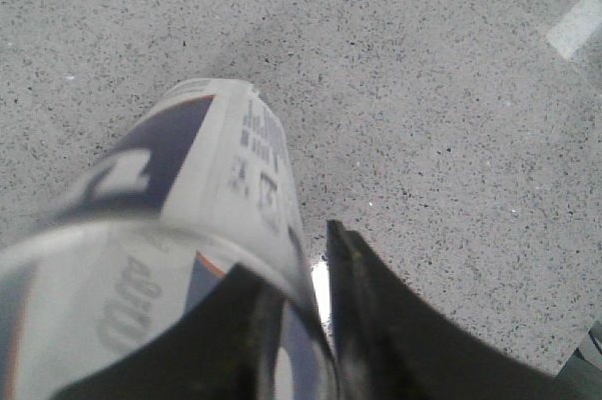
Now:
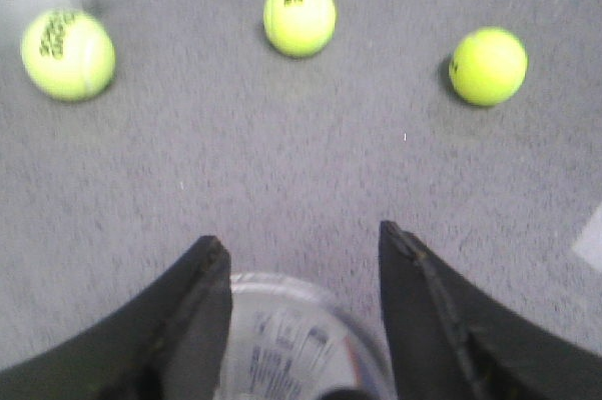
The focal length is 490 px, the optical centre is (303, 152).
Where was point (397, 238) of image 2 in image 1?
on the gripper
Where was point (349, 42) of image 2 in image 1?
out of view
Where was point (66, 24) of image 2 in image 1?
out of view
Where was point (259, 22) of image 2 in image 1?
out of view
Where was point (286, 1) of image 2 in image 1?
out of view
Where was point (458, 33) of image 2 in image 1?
out of view
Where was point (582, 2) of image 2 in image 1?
out of view
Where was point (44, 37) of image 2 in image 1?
out of view
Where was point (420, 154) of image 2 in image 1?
out of view
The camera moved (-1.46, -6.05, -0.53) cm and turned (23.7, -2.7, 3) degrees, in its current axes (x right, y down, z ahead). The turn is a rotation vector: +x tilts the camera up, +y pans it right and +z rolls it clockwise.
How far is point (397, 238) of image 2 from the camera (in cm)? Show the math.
Same point in image 1: it moves with the camera, so can't triangulate
Estimated depth ≈ 11.4 cm
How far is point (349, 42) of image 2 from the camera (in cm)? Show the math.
Same point in image 1: out of view, so can't triangulate
Estimated depth ≈ 50.8 cm
